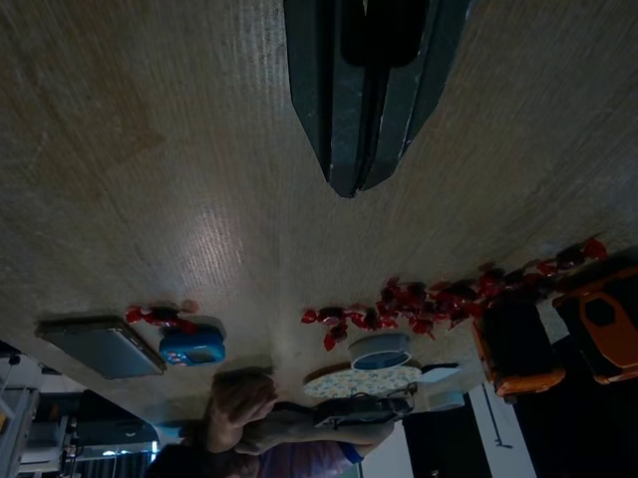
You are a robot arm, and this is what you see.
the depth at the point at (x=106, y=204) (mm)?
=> 223 millimetres
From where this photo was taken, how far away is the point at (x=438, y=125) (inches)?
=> 7.9 inches
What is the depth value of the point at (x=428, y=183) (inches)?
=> 9.4 inches
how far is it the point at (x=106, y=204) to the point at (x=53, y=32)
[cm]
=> 10.1 centimetres
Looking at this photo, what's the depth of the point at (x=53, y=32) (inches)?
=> 5.6 inches
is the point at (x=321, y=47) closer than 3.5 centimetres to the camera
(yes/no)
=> No
